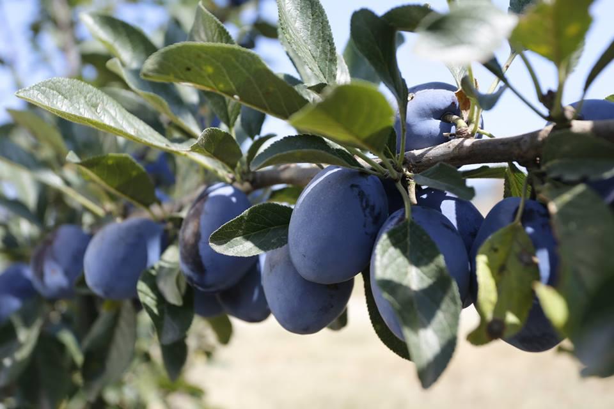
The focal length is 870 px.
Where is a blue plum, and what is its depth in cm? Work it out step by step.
Pixel: (547, 266)
Opposite edges: (513, 197), (540, 351)
Apparent span = √((540 - 513)² + (351 - 197)²) = 156 px
True span ≈ 5.0 cm
Distance = focal length × true span / apparent span = 870 × 5.0 / 156 = 27.9 cm
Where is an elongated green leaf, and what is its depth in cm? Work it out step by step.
Pixel: (102, 114)
Opposite edges: (20, 89), (223, 170)
Apparent span = √((223 - 20)² + (170 - 89)²) = 219 px
True span ≈ 8.3 cm
Distance = focal length × true span / apparent span = 870 × 8.3 / 219 = 33.0 cm
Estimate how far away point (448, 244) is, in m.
0.287
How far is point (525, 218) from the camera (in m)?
0.281
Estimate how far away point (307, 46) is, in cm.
32.2
